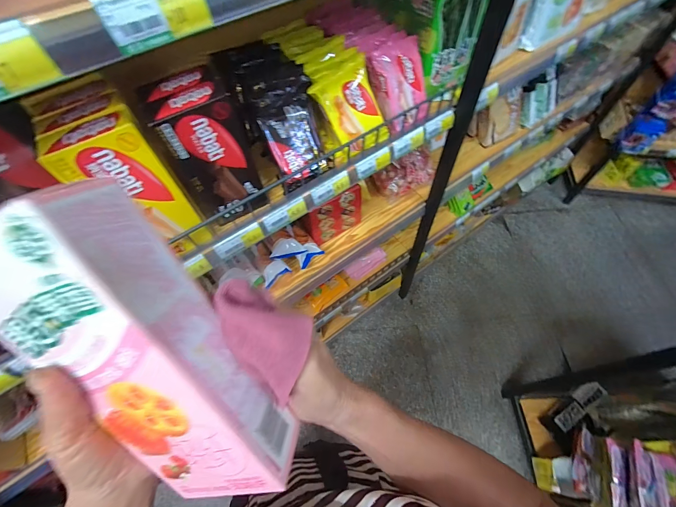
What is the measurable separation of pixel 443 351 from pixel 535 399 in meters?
0.356

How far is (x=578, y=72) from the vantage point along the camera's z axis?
3.176 feet

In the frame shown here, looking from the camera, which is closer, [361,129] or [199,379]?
[199,379]

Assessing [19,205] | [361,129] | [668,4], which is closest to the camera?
[19,205]

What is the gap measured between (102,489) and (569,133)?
74.44 inches

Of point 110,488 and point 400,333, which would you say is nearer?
point 110,488

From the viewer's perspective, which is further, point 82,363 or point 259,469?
point 259,469

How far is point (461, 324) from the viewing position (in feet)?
4.474

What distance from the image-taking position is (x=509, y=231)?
1.593 meters

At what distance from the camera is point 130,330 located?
0.152 meters

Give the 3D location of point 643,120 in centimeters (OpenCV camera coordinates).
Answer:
(121.7, -52.9, 117.1)

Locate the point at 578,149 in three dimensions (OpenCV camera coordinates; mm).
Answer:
(1278, -552, 1562)

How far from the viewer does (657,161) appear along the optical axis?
153.2 cm

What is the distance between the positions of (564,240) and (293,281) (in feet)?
5.065

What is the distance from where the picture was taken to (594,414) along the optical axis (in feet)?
2.671

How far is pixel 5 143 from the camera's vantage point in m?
0.366

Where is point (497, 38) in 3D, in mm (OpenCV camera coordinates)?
(266, -361, 492)

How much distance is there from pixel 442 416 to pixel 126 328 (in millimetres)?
1309

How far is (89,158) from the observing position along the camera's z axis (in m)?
0.304

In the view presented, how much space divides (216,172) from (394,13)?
459 millimetres

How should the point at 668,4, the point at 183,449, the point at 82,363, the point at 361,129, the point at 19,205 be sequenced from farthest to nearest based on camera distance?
the point at 668,4 → the point at 361,129 → the point at 183,449 → the point at 82,363 → the point at 19,205

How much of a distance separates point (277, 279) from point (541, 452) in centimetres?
110.1

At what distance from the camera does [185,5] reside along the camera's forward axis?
0.797ft
